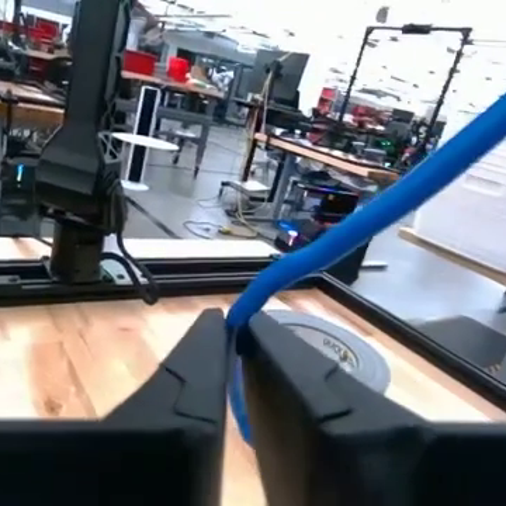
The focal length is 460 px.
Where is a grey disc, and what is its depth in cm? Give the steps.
Location: (343, 346)
Opposite edges: (296, 312), (389, 380)
Size in the image = sqrt((389 - 296)^2 + (380 - 312)^2) = 115 px
Physical size: about 11.0 cm
Depth = focal length * physical size / size in the image = 460 * 11.0 / 115 = 44.0 cm
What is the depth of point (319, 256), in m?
0.088
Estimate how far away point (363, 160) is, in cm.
325.9
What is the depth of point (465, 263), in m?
1.092
